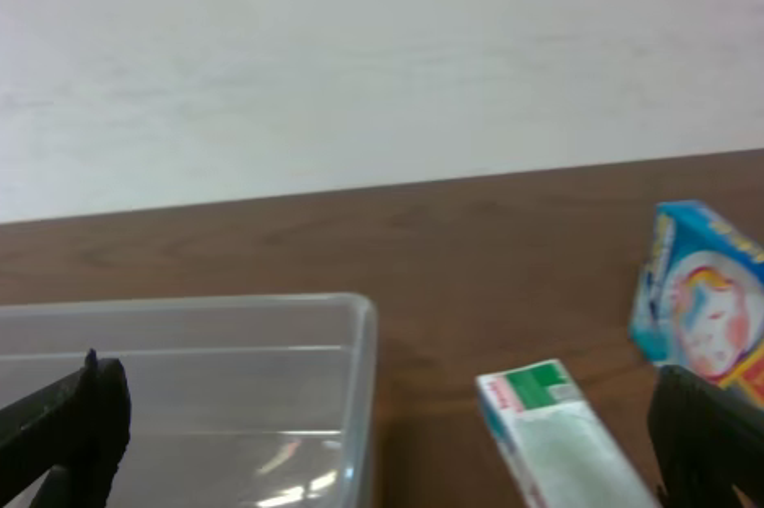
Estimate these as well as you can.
What's the camera depth reading for the container at pixel (250, 367) (mm)?
Relative to the camera, the container at pixel (250, 367) sits at a depth of 302mm.
Checking alignment with the blue packet at pixel (735, 319): does the arm go left or right?
The blue packet at pixel (735, 319) is positioned to the gripper's right.
For alignment with the container at pixel (250, 367), would you move the gripper left or right?
To bring the tool in line with the container at pixel (250, 367), nudge it left.
Need depth of the blue packet at pixel (735, 319) from the camera. (Unit: mm)
The blue packet at pixel (735, 319) is at a depth of 268mm.
